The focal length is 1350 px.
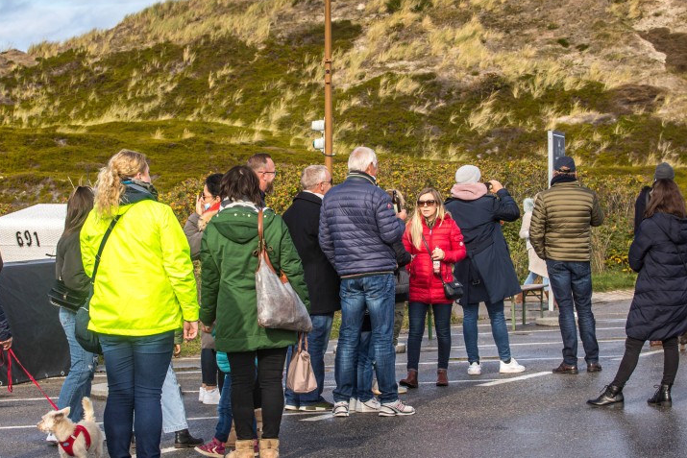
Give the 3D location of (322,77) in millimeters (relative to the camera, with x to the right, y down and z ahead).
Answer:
(-843, -6055, 53820)

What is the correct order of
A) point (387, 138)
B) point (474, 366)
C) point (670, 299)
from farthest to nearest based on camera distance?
1. point (387, 138)
2. point (474, 366)
3. point (670, 299)

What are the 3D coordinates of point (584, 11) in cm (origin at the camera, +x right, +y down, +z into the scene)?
(1086, -983, 6101)

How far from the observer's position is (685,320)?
35.8 feet

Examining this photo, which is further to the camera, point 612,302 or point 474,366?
point 612,302

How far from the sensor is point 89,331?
8344mm

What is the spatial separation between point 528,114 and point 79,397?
39145mm

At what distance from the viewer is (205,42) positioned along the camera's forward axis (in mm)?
62201

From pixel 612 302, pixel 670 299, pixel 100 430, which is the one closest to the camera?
pixel 100 430

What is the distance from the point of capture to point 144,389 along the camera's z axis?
8241 mm

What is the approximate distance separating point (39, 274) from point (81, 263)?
5.36 m

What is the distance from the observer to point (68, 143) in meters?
35.7

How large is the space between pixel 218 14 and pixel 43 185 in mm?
38750

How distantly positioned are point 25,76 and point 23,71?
2.33 feet

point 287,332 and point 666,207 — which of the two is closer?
point 287,332

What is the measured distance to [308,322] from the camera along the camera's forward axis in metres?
9.06

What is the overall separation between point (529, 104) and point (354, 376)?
39.1 metres

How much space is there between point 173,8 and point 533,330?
5522 centimetres

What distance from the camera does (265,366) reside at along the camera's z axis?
892 cm

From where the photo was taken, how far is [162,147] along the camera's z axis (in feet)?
114

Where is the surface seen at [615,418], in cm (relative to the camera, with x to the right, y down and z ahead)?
(206, 143, 1037)

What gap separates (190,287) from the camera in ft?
26.7

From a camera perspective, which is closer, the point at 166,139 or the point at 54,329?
the point at 54,329
